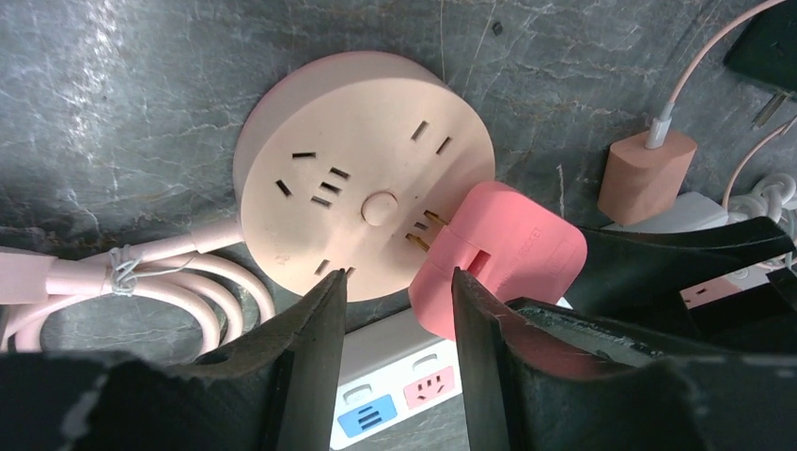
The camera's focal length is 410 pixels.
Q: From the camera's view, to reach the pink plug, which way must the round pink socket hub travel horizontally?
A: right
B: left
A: A: right
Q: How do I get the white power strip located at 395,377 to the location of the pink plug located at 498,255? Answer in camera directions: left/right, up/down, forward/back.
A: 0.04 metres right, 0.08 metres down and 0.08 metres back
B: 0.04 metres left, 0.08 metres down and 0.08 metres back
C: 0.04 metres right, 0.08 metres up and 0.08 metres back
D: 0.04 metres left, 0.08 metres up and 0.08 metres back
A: C: 0.04 metres right, 0.08 metres up and 0.08 metres back
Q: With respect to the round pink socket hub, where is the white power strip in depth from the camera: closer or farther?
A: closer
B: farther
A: B: farther
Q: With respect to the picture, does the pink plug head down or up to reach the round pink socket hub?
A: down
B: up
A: B: up
